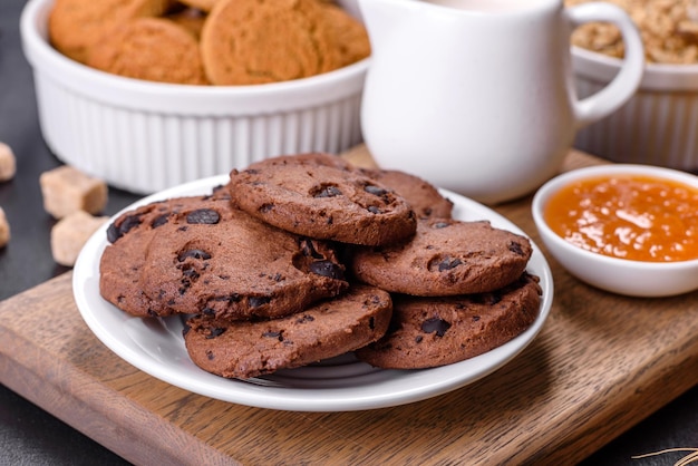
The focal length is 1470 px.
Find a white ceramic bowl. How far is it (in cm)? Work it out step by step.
Pixel: (613, 265)
Opposite edges: (540, 188), (685, 292)
Apparent span = √((685 - 540)² + (292 - 188)²) = 178 px
Real span ≈ 6.2 cm
Depth = focal length × real span / apparent span = 1470 × 6.2 / 178 = 51.2 cm
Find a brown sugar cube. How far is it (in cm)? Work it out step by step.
Pixel: (71, 192)
Opposite edges: (41, 187), (106, 197)
Apparent span = √((106 - 41)² + (197 - 187)²) = 66 px
Real span ≈ 2.7 cm
Depth = focal length × real span / apparent span = 1470 × 2.7 / 66 = 60.1 cm
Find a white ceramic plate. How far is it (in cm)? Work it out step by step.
Pixel: (293, 382)
Opposite edges: (86, 322), (517, 352)
Apparent span = √((517 - 86)² + (352 - 322)²) = 432 px
Real span ≈ 13.0 cm
Depth = focal length × real span / apparent span = 1470 × 13.0 / 432 = 44.2 cm
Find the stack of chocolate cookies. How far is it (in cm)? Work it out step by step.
Pixel: (320, 271)
Opposite edges: (103, 258), (537, 284)
Apparent span = √((537 - 103)² + (284 - 258)²) = 435 px
Real span ≈ 13.3 cm
Depth = focal length × real span / apparent span = 1470 × 13.3 / 435 = 44.9 cm
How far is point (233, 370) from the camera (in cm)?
42.4
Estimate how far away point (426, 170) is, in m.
0.58
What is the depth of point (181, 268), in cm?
44.2
